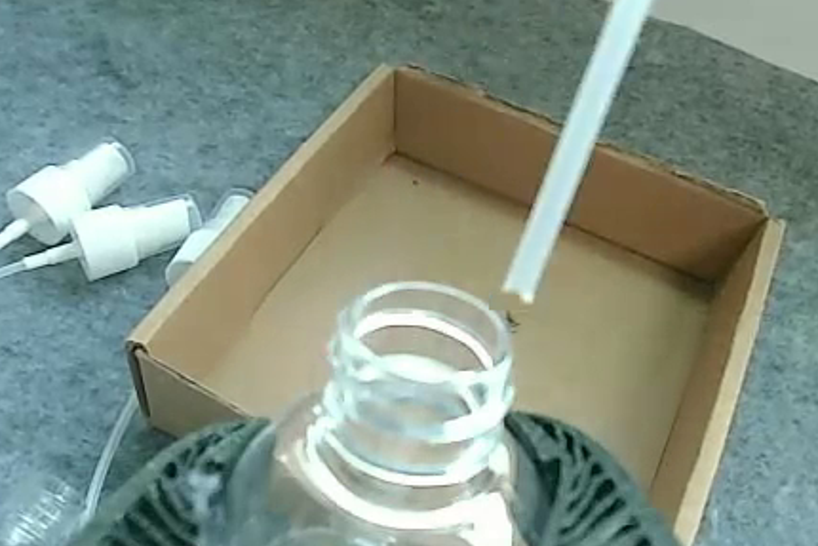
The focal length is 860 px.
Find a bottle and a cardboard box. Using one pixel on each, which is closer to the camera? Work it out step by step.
Bottle: pixel (373, 522), depth ≈ 10.3 cm
Cardboard box: pixel (411, 187), depth ≈ 33.4 cm
Depths: 10.3 < 33.4
Answer: bottle
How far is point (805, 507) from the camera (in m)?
0.27
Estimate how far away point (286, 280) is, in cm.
29.6
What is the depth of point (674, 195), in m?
0.30
